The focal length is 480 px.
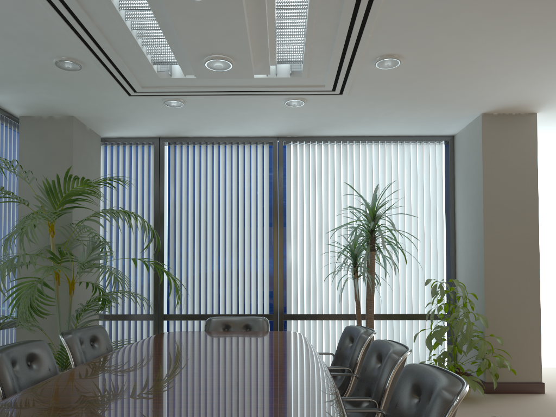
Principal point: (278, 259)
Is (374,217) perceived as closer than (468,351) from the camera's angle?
No

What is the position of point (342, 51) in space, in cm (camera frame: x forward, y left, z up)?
(376, -51, 163)

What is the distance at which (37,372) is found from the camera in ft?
10.0

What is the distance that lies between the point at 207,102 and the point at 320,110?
120 centimetres

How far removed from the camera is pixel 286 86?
4471 millimetres

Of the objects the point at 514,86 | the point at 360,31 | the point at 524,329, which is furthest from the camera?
the point at 524,329

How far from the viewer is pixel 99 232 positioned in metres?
6.03

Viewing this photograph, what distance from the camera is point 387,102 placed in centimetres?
491

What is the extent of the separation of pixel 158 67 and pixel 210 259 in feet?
8.60

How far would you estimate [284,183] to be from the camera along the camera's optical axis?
6249mm

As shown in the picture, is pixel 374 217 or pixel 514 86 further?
pixel 374 217

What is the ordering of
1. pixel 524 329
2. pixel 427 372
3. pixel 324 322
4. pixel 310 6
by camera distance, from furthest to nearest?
pixel 324 322
pixel 524 329
pixel 310 6
pixel 427 372

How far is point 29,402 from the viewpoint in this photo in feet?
6.63

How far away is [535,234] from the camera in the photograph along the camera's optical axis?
17.0 feet

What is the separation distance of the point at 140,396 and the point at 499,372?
14.2 feet

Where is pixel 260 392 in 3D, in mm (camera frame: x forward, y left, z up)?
(2166, 77, -604)

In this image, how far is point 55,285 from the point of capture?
13.9ft

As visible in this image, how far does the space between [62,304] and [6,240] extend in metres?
1.00

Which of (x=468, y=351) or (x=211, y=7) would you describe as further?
(x=468, y=351)

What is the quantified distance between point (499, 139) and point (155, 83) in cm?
366

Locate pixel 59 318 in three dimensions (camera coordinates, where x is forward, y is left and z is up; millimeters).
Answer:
(4309, 1967, -531)

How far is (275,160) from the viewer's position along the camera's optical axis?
6099 millimetres

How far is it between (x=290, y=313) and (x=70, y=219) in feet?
9.27
